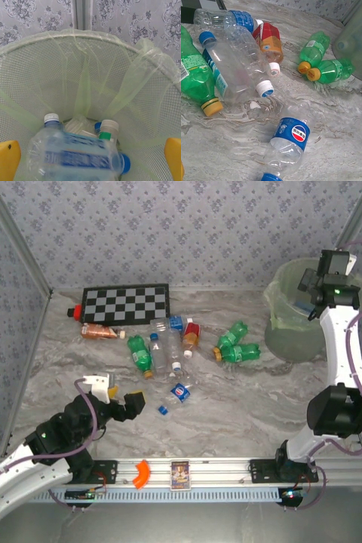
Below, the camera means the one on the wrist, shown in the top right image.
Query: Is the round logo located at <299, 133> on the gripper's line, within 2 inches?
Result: No.
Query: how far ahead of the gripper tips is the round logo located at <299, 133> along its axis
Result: 0.166 meters.
